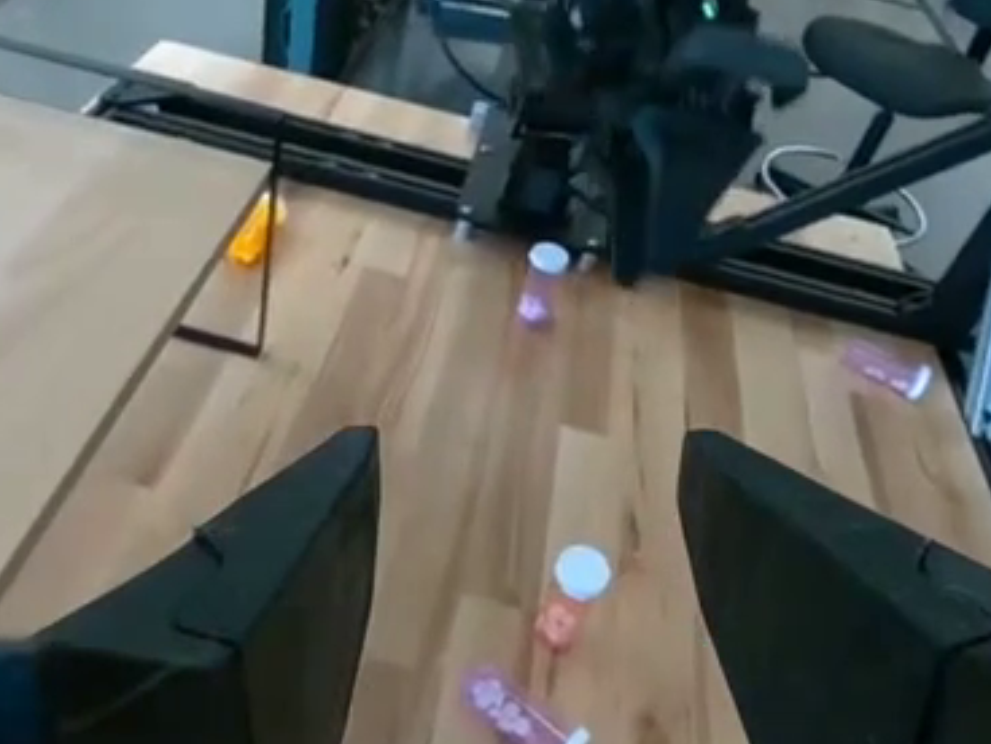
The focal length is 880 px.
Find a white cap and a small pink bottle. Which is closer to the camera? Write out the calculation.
White cap: at (583, 567), depth ≈ 43.6 cm
Small pink bottle: at (900, 376), depth ≈ 69.7 cm
Comparison: 43.6 < 69.7
Closer to the camera: white cap
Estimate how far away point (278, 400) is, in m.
0.560
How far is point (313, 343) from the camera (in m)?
0.605
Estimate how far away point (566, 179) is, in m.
0.716
